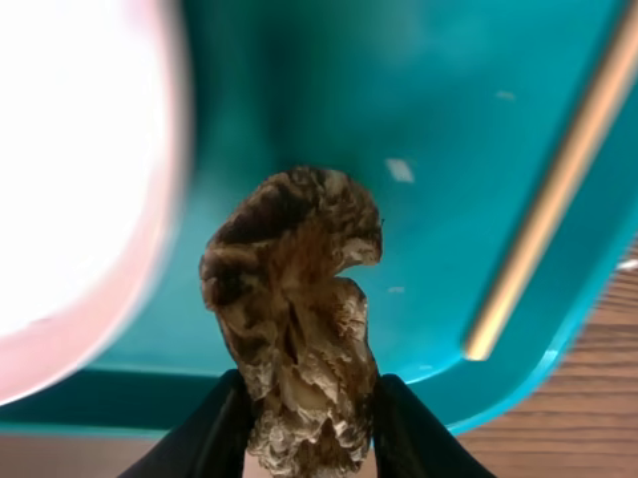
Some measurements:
[request] Estimate how far the spot at pixel (573, 221) lies from the spot at pixel (231, 402) in the physical scene.
[reply] roughly 10.1 cm
[request] Report the point-to-point distance between the spot at pixel (582, 436) and the spot at pixel (152, 371).
[reply] roughly 17.9 cm
[request] Estimate the distance between the camera and the spot at pixel (582, 436).
[reply] roughly 18.6 cm
[request] Estimate the camera's range to the spot at pixel (573, 221).
[reply] roughly 11.9 cm
[request] Can you tell me which is farther away, the spot at pixel (152, 371) or the spot at pixel (306, 156)?
[reply] the spot at pixel (152, 371)
